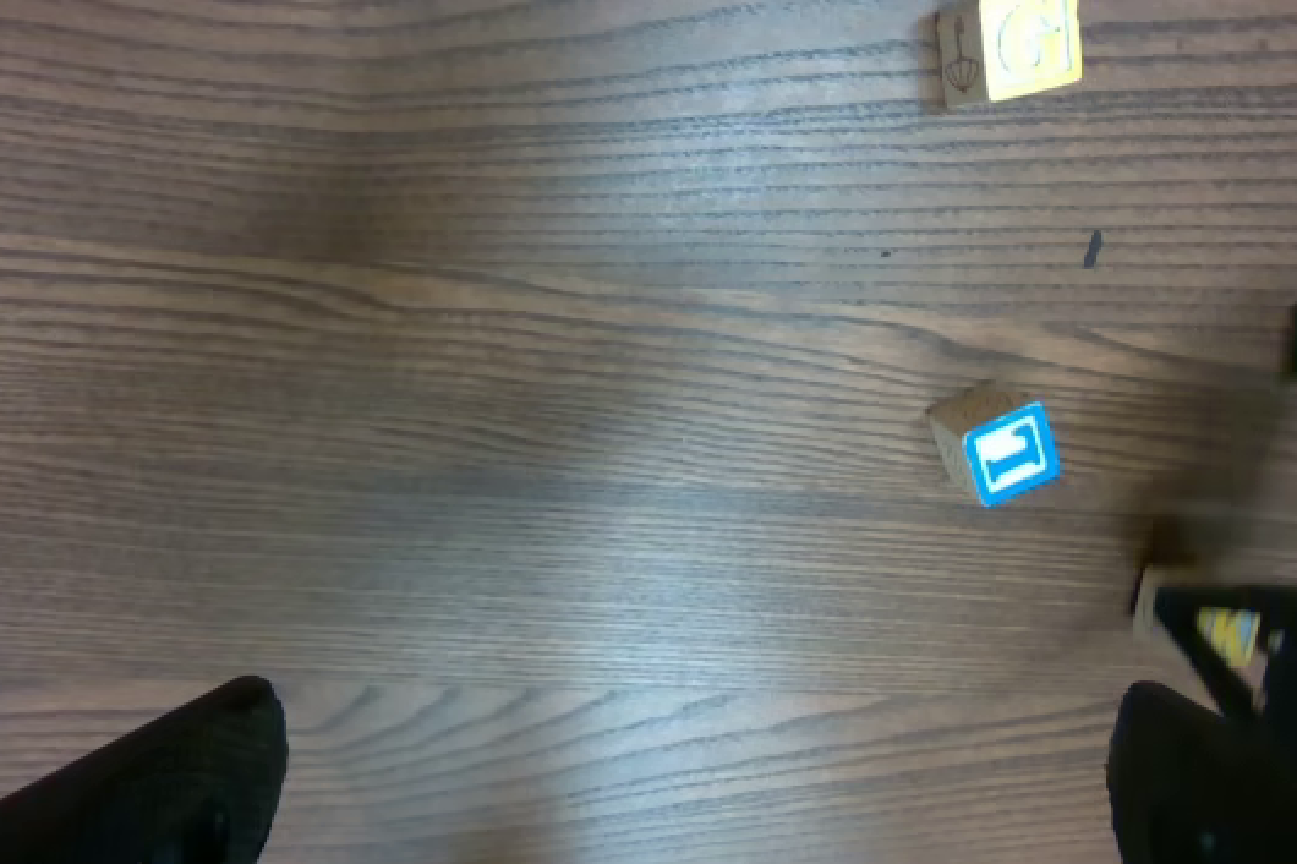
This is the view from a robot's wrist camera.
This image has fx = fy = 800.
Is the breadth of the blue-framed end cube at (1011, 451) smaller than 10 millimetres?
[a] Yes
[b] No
[b]
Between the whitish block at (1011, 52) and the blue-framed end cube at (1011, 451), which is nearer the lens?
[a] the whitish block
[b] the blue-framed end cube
[a]
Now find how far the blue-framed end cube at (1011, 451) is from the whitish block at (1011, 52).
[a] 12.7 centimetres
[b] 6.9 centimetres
[a]
